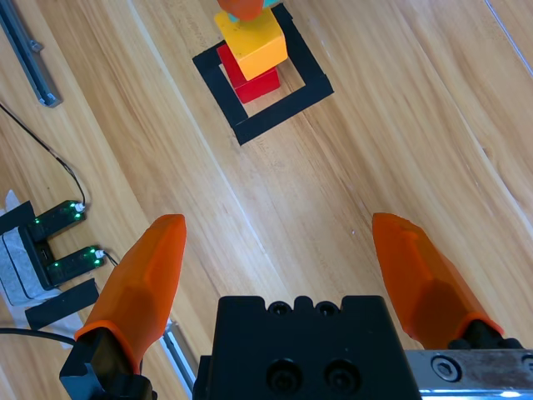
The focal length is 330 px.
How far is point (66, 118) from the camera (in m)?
0.34
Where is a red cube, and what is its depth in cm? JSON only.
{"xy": [263, 83], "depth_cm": 29.3}
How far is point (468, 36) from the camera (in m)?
0.29
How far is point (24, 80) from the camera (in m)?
0.35
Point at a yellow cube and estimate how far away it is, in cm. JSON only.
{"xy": [256, 42], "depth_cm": 23.6}
